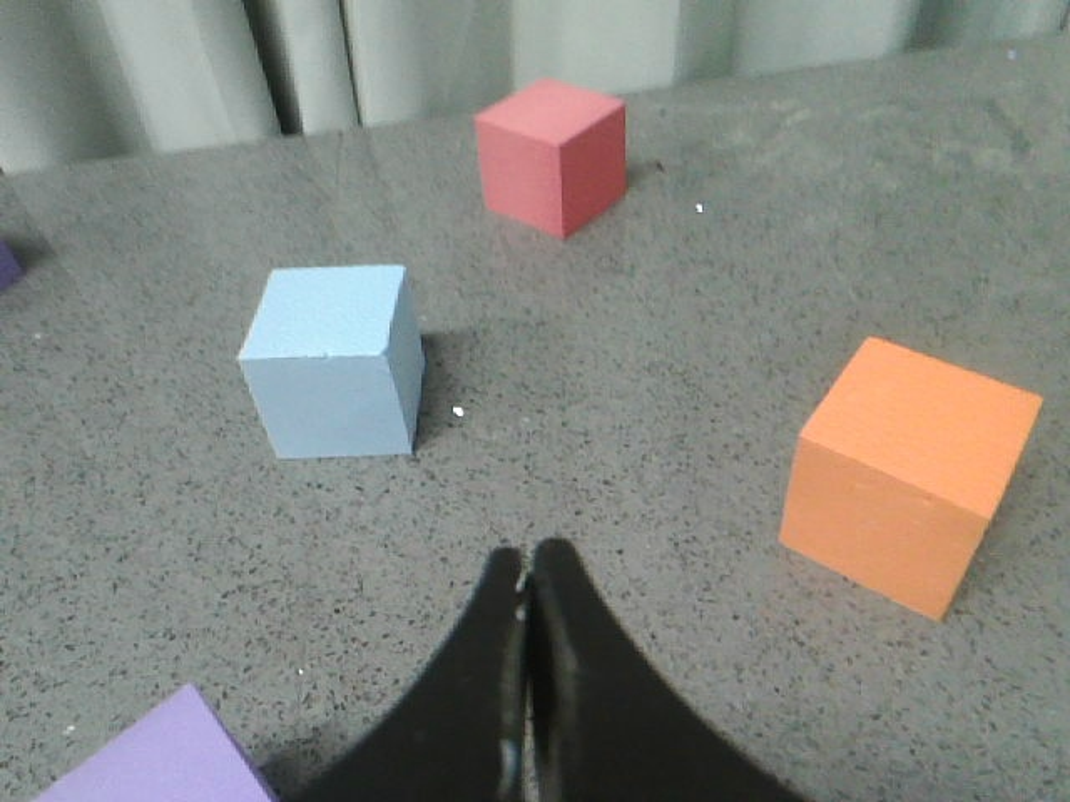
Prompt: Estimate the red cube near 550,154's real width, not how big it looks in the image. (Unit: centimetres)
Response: Roughly 8 centimetres.

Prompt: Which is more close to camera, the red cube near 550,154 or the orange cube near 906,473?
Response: The orange cube.

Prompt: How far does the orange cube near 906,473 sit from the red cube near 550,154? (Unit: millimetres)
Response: Roughly 255 millimetres.

